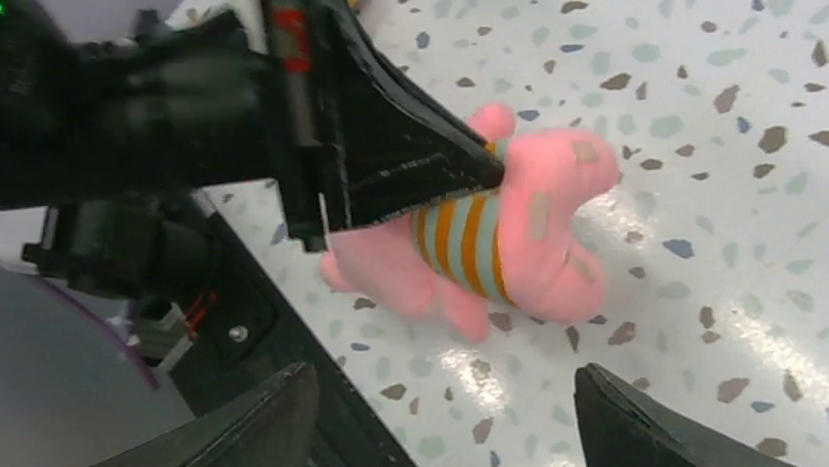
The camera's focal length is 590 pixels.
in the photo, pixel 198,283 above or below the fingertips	above
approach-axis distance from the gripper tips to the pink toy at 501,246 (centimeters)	10.0
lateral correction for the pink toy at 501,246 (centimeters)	2.4 right
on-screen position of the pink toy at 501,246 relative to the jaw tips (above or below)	above
